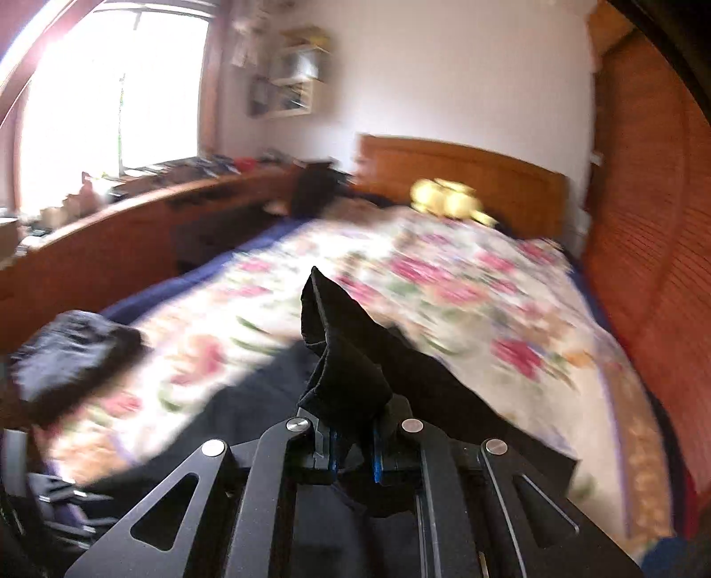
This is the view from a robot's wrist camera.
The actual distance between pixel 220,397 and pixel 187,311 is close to 29.6 cm.
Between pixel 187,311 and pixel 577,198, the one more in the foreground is pixel 187,311.
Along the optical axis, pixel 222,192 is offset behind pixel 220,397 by 88.7 cm.
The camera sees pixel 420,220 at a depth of 130.0 cm.
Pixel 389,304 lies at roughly 66.8 cm from the camera.
